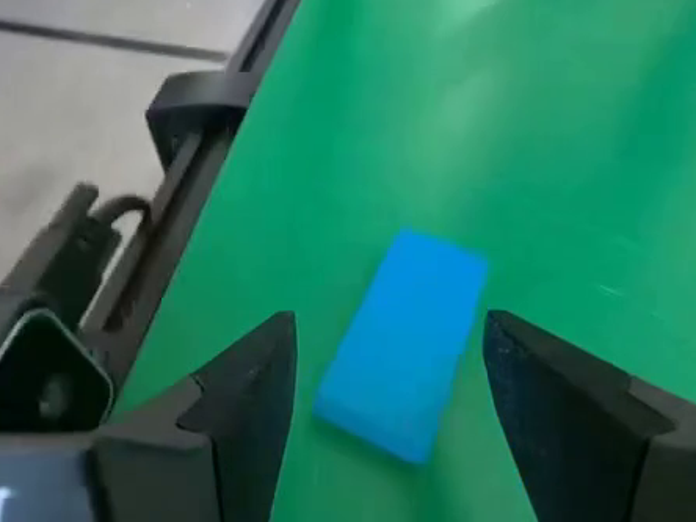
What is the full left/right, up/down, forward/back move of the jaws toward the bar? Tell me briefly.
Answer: 0.2 inches to the right, 0.6 inches down and 0.7 inches forward, gripper frame.
